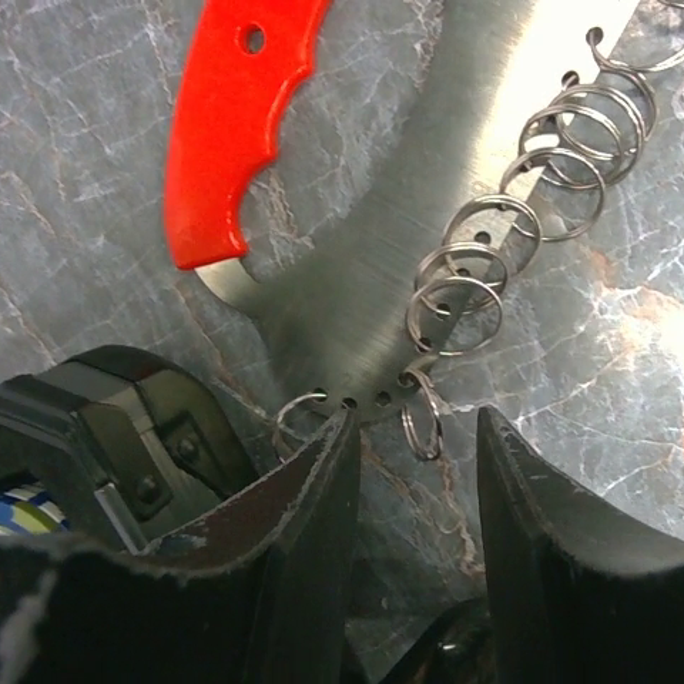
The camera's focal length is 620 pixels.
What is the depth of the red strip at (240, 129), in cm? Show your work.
Actual span ≈ 2.6 cm
Opposite edges: (174, 111), (277, 140)
Span in pixels = √((277 - 174)² + (140 - 111)²) = 107 px
Distance from the camera = focal length × actual span / span in pixels = 620 × 2.6 / 107 = 15.1 cm
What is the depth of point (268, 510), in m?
0.086
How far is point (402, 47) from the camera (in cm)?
14.3
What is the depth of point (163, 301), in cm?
16.9
